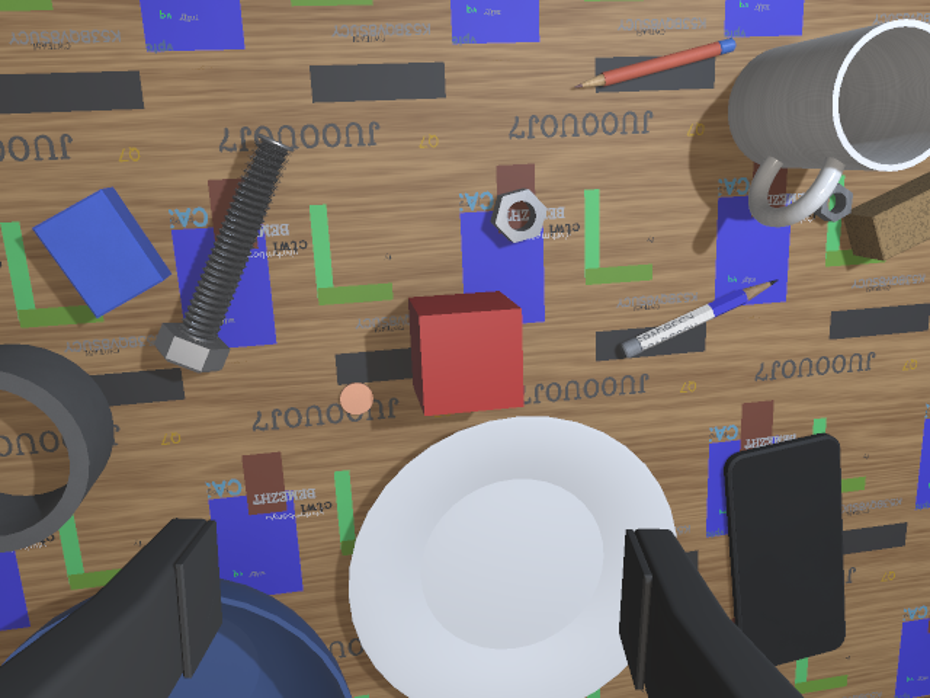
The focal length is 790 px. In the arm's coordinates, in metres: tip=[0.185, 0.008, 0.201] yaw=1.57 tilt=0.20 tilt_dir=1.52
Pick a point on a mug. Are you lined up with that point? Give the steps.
Mug: at (804, 111)
Spot straight below the gripper: (354, 295)
Gap right in the picture ≈ 0.211 m
Gap up in the picture ≈ 0.097 m
Picture right, in the arm's axes = (cos(yaw), sin(yaw)) = (cos(1.57), sin(1.57)) = (0.001, 1.000)
Picture up, in the arm's axes = (-sin(yaw), cos(yaw)) = (-1.000, 0.001)
Move = gap right * picture right + gap up * picture up = 0.211 * (0.001, 1.000) + 0.097 * (-1.000, 0.001) = (-0.097, 0.211) m
Goal = tip + move = (0.185, 0.008) + (-0.097, 0.211) = (0.088, 0.219) m
Distance to move = sqrt((-0.097)^2 + 0.211^2) = 0.232 m
Lined up (within 0.02 m)? 0.232 >= 0.02, so no
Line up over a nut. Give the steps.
Nut: at (532, 221)
Spot straight below the gripper: (354, 295)
Gap right in the picture ≈ 0.097 m
Gap up in the picture ≈ 0.041 m
Picture right, in the arm's axes = (cos(yaw), sin(yaw)) = (cos(1.57), sin(1.57)) = (0.001, 1.000)
Picture up, in the arm's axes = (-sin(yaw), cos(yaw)) = (-1.000, 0.001)
Move = gap right * picture right + gap up * picture up = 0.097 * (0.001, 1.000) + 0.041 * (-1.000, 0.001) = (-0.041, 0.097) m
Goal = tip + move = (0.185, 0.008) + (-0.041, 0.097) = (0.144, 0.105) m
Distance to move = sqrt((-0.041)^2 + 0.097^2) = 0.105 m
Already lined up (within 0.02 m)? 0.105 >= 0.02, so no
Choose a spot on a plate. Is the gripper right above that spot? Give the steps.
Plate: at (503, 562)
Spot straight below the gripper: (354, 295)
Gap right in the picture ≈ 0.087 m
Gap up in the picture ≈ -0.167 m
Picture right, in the arm's axes = (cos(yaw), sin(yaw)) = (cos(1.57), sin(1.57)) = (0.001, 1.000)
Picture up, in the arm's axes = (-sin(yaw), cos(yaw)) = (-1.000, 0.001)
Move = gap right * picture right + gap up * picture up = 0.087 * (0.001, 1.000) + (-0.167) * (-1.000, 0.001) = (0.167, 0.087) m
Goal = tip + move = (0.185, 0.008) + (0.167, 0.087) = (0.352, 0.095) m
Distance to move = sqrt(0.167^2 + 0.087^2) = 0.188 m
Lined up (within 0.02 m)? 0.188 >= 0.02, so no
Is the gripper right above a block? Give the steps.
Block: at (467, 352)
Spot straight below the gripper: (354, 295)
Gap right in the picture ≈ 0.054 m
Gap up in the picture ≈ -0.021 m
Picture right, in the arm's axes = (cos(yaw), sin(yaw)) = (cos(1.57), sin(1.57)) = (0.001, 1.000)
Picture up, in the arm's axes = (-sin(yaw), cos(yaw)) = (-1.000, 0.001)
Move = gap right * picture right + gap up * picture up = 0.054 * (0.001, 1.000) + (-0.021) * (-1.000, 0.001) = (0.021, 0.054) m
Goal = tip + move = (0.185, 0.008) + (0.021, 0.054) = (0.206, 0.062) m
Distance to move = sqrt(0.021^2 + 0.054^2) = 0.058 m
Lined up (within 0.02 m)? 0.058 >= 0.02, so no
